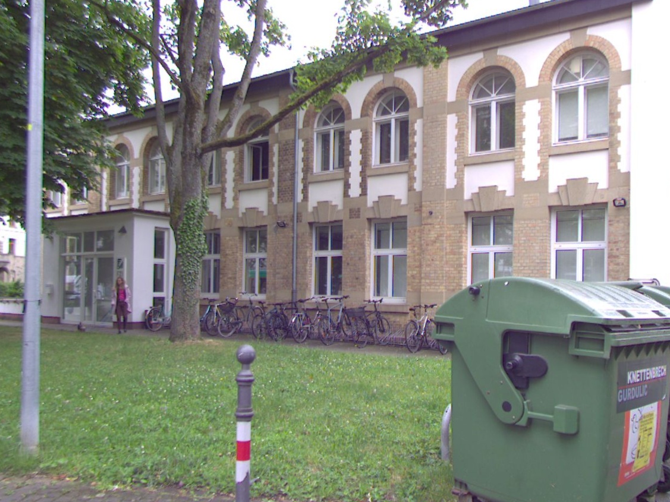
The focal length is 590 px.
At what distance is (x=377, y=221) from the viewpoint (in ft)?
55.7

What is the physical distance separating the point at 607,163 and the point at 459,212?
356cm

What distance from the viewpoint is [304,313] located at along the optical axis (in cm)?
1560

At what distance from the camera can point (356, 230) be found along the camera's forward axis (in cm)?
1664

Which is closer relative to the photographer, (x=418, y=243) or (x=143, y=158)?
(x=418, y=243)

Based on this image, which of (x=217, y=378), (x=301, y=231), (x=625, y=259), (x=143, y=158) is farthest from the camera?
(x=143, y=158)

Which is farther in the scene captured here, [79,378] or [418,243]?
[418,243]

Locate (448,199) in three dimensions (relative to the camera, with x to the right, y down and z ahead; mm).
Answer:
(2902, -1249, 15013)

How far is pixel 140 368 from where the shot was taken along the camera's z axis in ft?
28.3

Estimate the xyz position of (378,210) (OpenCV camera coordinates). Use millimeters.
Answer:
(1211, -1060, 16215)

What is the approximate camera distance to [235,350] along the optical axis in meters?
10.5

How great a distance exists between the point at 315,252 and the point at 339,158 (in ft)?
10.9

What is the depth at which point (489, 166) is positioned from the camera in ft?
47.6

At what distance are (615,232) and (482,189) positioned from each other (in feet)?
10.5

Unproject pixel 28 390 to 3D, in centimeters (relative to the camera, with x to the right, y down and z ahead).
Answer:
(-349, 153, 675)

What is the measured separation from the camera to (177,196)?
13.1 m

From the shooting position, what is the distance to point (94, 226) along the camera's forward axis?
809 inches

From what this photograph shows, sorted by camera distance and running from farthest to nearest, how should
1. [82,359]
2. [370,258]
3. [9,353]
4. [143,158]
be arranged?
[143,158] > [370,258] > [9,353] > [82,359]

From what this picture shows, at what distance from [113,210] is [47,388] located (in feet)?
44.0

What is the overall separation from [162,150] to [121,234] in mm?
7301

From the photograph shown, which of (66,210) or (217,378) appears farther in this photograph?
(66,210)

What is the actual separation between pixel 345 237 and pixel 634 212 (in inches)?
296

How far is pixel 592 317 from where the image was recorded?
2.79m
